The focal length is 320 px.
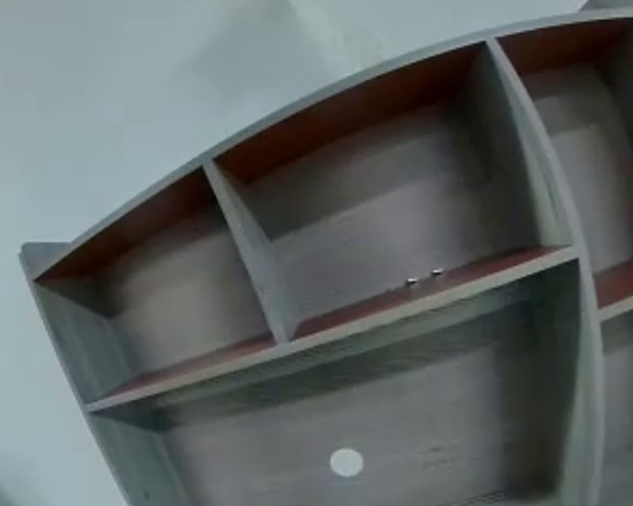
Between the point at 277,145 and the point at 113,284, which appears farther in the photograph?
the point at 113,284

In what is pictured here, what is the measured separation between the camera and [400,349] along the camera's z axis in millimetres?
441

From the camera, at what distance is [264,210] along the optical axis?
18.13 inches

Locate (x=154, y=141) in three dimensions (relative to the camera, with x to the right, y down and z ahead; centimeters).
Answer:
(-23.5, -18.6, 48.0)

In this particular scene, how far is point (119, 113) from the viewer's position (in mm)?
487

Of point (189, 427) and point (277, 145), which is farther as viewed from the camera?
point (189, 427)

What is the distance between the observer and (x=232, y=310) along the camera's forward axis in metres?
0.462

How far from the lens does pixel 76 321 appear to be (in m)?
0.397

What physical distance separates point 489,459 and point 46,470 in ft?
3.088

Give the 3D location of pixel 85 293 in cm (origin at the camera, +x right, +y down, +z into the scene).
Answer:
(-36.8, 4.6, 44.4)

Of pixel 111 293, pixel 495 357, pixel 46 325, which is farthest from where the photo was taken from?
pixel 111 293

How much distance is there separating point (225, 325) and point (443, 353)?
30.4cm

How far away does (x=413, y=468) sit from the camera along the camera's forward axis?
1.419 ft

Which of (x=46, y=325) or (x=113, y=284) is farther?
(x=113, y=284)

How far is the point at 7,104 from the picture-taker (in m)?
0.509

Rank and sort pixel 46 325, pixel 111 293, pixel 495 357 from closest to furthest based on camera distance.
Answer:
pixel 46 325, pixel 495 357, pixel 111 293

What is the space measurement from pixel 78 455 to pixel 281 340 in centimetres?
59.0

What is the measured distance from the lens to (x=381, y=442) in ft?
1.440

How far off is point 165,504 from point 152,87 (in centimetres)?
69.8

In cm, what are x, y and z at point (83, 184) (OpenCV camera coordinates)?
(-38.5, -14.5, 48.8)

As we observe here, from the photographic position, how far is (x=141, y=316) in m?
0.472

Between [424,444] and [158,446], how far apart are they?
0.434 metres

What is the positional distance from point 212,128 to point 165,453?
54.1 cm
